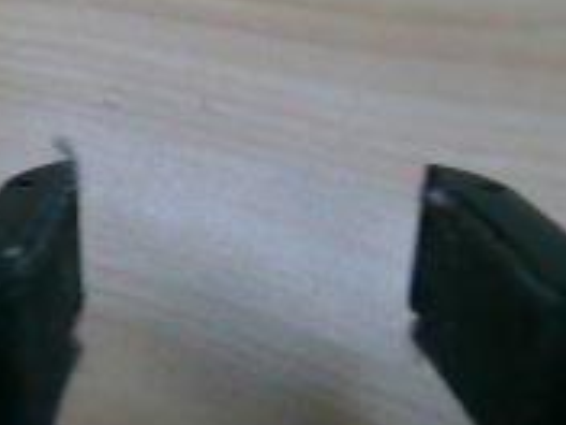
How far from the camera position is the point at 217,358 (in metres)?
0.13

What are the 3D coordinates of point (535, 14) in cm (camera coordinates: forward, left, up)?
(16.9, -5.8, 4.6)

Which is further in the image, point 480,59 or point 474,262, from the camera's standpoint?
point 480,59

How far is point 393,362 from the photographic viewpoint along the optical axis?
131 millimetres

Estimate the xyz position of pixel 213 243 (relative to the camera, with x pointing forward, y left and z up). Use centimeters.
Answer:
(13.5, 1.4, -0.6)

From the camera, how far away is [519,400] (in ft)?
0.26

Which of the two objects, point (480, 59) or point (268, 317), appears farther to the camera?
point (480, 59)

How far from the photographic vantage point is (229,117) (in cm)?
14.7

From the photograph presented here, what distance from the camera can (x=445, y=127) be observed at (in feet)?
0.50

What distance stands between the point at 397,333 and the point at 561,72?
73mm

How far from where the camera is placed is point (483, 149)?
0.497 feet

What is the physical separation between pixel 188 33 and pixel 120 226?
0.05m

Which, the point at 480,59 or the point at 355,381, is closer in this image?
the point at 355,381

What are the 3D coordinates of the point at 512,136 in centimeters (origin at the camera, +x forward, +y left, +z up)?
(15.4, -4.8, 1.6)

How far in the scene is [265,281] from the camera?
0.13 metres

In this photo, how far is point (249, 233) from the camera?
0.450 feet

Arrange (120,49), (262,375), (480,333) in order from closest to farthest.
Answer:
(480,333)
(262,375)
(120,49)

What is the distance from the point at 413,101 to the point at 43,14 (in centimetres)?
8.4

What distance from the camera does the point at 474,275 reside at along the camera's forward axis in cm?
8.9

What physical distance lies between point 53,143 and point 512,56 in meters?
0.10

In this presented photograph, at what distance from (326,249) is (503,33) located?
6.9cm

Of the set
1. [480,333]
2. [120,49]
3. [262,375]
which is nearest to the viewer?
[480,333]

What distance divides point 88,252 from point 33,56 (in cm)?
4.8
